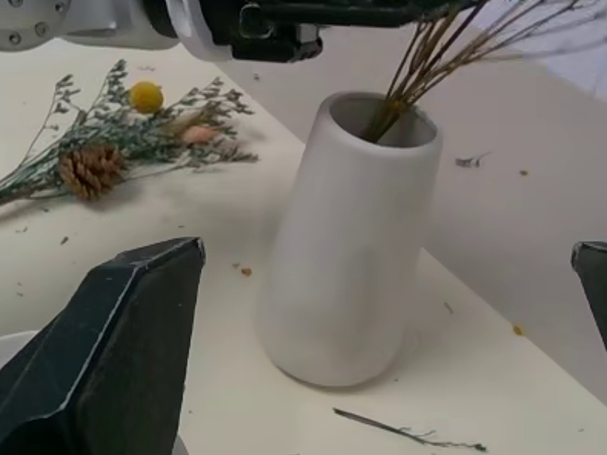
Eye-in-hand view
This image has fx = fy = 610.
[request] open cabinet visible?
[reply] No.
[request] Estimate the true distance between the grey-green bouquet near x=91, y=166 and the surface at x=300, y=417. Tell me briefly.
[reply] About 200 millimeters, straight-line.
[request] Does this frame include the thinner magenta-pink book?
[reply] No.
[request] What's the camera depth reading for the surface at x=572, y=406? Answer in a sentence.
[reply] I'd estimate 328 millimeters.
